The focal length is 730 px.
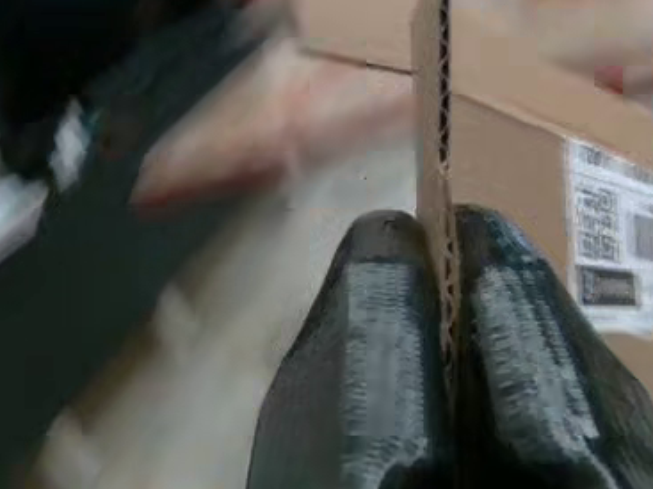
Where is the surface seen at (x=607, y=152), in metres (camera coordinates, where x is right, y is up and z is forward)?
(0.063, 0.021, 0.155)

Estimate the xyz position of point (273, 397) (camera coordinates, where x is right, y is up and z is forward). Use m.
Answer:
(-0.005, -0.014, 0.068)

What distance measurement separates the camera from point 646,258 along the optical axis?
15.5 centimetres

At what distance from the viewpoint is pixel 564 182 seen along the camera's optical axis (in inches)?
5.58

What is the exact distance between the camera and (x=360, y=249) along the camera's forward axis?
7.5 centimetres

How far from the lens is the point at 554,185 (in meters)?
0.139

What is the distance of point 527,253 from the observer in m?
0.075

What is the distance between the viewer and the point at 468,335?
6.9 centimetres

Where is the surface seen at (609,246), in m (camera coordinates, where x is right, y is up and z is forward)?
(0.059, 0.000, 0.148)

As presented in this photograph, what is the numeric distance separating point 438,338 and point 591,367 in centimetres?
1.4

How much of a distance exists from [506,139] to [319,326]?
77 millimetres

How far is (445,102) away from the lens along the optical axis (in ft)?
0.292

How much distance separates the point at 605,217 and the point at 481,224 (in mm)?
80

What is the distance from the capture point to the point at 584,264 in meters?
0.142

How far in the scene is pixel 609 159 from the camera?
6.12 inches
